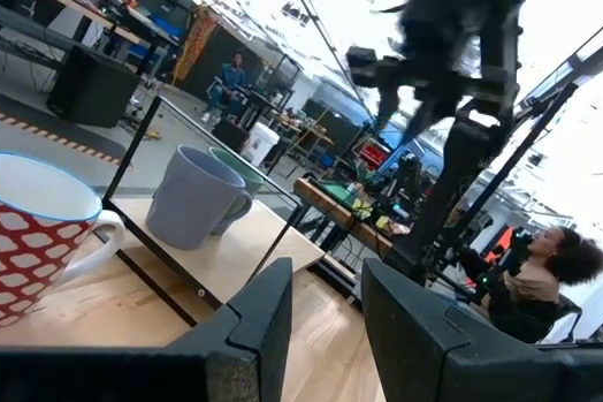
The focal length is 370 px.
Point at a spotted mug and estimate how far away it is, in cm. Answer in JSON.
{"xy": [23, 213], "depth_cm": 22.4}
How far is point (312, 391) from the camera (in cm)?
42.4
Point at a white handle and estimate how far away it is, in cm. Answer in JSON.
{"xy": [109, 219], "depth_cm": 29.7}
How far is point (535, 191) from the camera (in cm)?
415.0
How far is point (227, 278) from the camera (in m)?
0.44
